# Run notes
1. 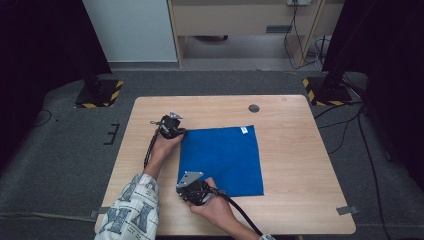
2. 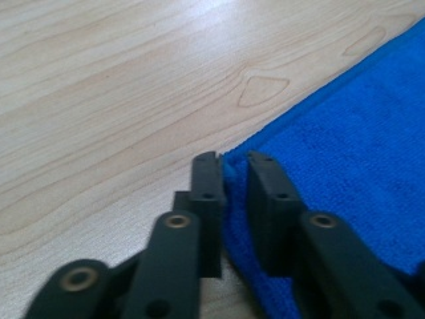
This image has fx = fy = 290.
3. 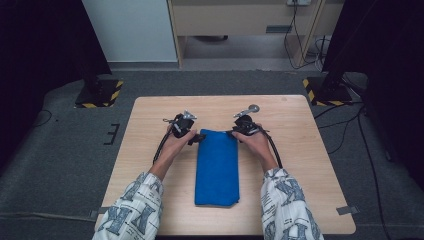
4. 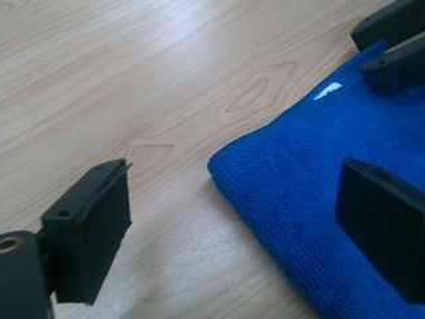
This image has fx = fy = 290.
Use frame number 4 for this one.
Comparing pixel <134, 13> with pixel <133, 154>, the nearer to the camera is pixel <133, 154>.
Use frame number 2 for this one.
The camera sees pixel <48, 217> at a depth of 10.9 cm.
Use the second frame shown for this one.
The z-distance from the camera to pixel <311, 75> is 15.0 cm.
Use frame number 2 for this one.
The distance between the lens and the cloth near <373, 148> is 11.6 cm.
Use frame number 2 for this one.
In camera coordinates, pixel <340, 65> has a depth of 15.4 cm.
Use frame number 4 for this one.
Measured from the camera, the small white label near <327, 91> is 17.0 cm away.
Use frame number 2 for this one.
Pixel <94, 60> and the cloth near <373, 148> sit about 13.5 cm from each other.
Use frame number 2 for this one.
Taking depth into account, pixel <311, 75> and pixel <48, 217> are 13.8 cm apart.
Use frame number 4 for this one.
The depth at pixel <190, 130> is 15.9 cm.
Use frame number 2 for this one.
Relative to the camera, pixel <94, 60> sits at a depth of 14.4 cm.
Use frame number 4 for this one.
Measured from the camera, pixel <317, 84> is 17.8 cm away.
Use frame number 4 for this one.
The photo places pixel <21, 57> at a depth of 18.1 cm.
